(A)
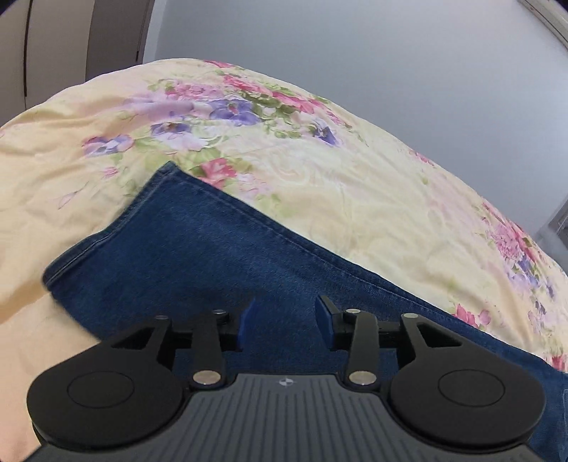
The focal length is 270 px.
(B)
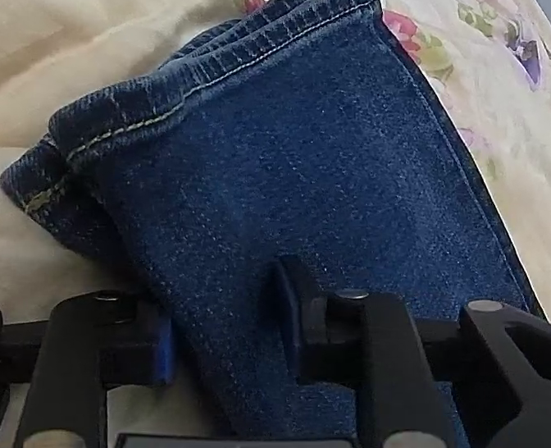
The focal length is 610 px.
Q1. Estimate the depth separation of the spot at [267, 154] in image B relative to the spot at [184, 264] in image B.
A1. roughly 3.8cm

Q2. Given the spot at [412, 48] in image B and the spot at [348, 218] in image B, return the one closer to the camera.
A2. the spot at [348, 218] in image B

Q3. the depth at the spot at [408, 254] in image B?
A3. roughly 22.1cm

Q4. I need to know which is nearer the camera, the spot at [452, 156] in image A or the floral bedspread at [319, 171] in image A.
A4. the floral bedspread at [319, 171] in image A

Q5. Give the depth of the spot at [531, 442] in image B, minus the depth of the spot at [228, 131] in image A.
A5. -33.1cm

